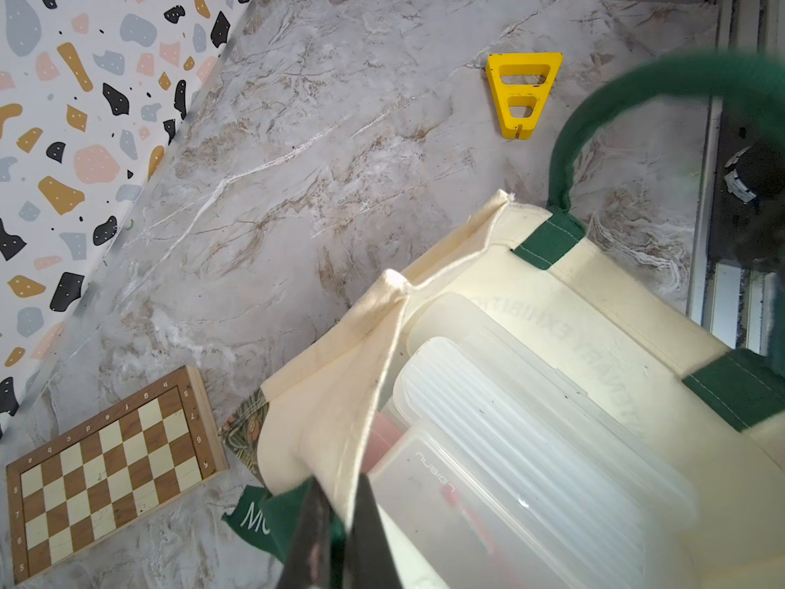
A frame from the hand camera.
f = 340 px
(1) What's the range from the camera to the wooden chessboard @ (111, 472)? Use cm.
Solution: around 36.2 cm
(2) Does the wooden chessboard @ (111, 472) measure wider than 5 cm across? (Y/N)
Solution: Y
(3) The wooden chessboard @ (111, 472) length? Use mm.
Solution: around 238 mm
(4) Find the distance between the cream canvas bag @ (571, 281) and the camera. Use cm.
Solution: around 24.8 cm
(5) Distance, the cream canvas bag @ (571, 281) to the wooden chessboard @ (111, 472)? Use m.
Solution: around 0.473 m
